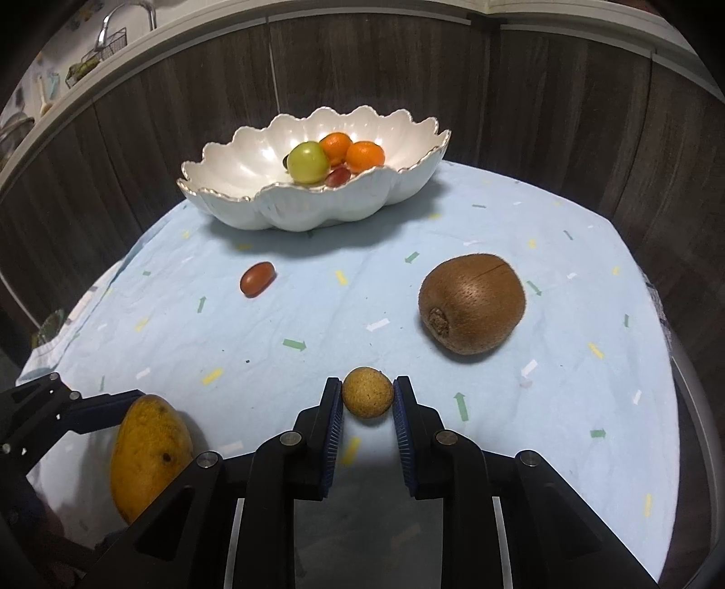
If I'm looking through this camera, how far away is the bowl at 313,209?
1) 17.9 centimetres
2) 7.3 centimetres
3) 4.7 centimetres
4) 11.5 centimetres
1) 17.9 centimetres
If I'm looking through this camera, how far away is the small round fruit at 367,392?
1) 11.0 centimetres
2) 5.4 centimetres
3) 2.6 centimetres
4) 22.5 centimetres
1) 11.0 centimetres
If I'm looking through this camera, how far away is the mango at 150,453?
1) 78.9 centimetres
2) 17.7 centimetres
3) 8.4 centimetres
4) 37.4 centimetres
3) 8.4 centimetres
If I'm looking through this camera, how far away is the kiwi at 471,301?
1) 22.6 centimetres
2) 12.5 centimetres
2) 12.5 centimetres
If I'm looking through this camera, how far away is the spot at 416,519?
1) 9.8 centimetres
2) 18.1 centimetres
1) 9.8 centimetres
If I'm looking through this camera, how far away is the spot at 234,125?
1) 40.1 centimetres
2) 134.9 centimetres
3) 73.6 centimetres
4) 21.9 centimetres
1) 40.1 centimetres
